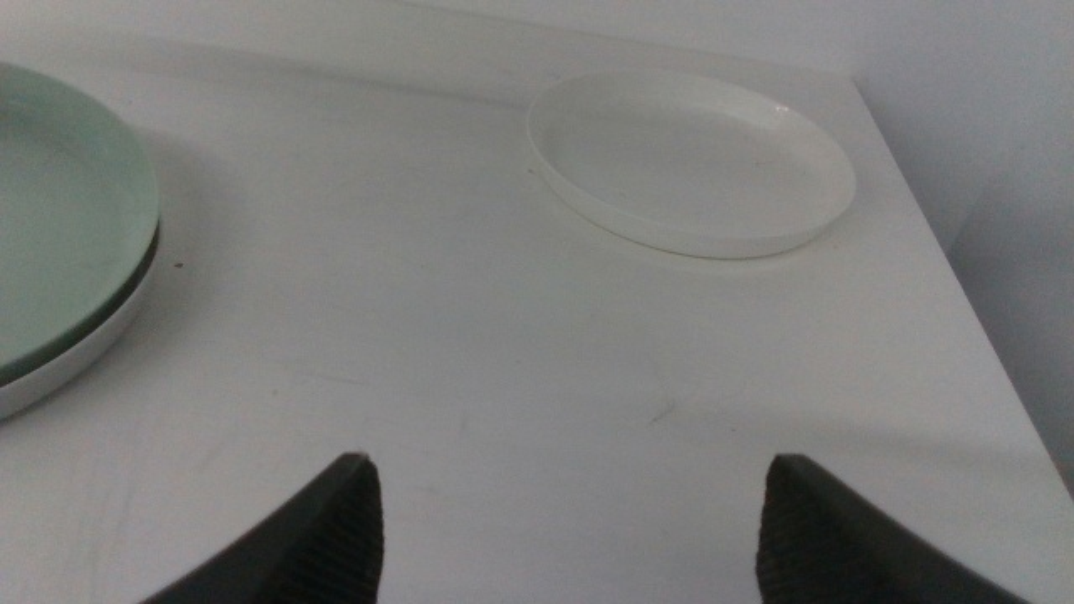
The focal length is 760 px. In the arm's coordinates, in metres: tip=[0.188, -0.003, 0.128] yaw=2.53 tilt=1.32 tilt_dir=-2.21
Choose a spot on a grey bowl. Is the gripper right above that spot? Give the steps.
Grey bowl: pixel (67, 363)
Where the gripper would land: below the image
Offset right in the image ≈ -0.159 m
Offset up in the image ≈ 0.121 m
Image right, in the arm's axes = (cos(yaw), sin(yaw)) = (cos(2.53), sin(2.53)) = (-0.819, 0.574)
Image up, in the arm's axes = (-sin(yaw), cos(yaw)) = (-0.574, -0.819)
Move = offset right × image right + offset up × image up = -0.159 × (-0.819, 0.574) + 0.121 × (-0.574, -0.819) = (0.061, -0.190) m
New position = tip + move = (0.188, -0.003) + (0.061, -0.190) = (0.249, -0.193) m
Distance to move = √(0.061² + (-0.190)²) = 0.200 m
Lined up (within 0.02 m)? 0.200 ≥ 0.02, so no
